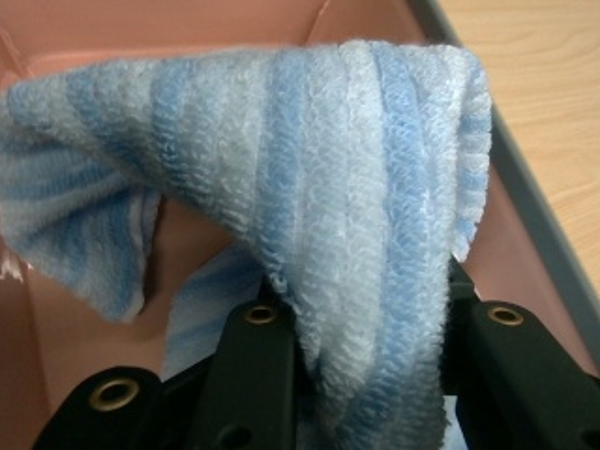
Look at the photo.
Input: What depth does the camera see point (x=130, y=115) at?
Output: From the look of it, point (x=130, y=115) is 0.08 meters from the camera.
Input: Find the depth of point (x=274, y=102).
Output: The distance from the camera to point (x=274, y=102) comes out to 0.08 meters.
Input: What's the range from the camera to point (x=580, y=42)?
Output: In this image, the depth of point (x=580, y=42) is roughly 0.37 meters.
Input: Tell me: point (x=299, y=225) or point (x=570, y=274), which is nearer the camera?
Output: In this photo, of point (x=299, y=225) and point (x=570, y=274), the one closer to the camera is point (x=299, y=225).
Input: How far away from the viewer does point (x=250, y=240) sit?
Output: The photo places point (x=250, y=240) at a depth of 0.08 meters.
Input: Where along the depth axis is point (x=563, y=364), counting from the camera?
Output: The range from the camera to point (x=563, y=364) is 0.06 meters.
